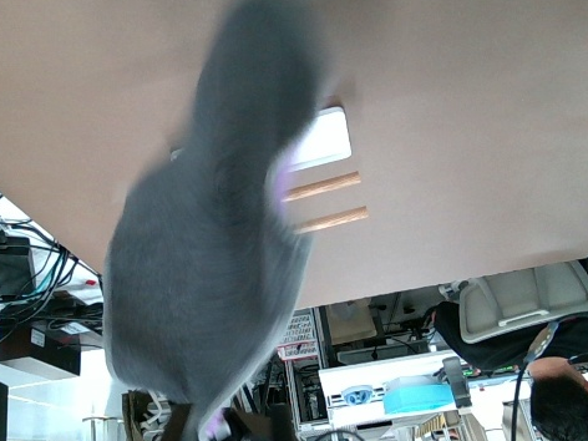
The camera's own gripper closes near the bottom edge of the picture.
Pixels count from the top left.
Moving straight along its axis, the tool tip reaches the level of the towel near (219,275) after 1.1 in.
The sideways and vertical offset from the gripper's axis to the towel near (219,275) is 0.2 in to the left and 1.9 in up.
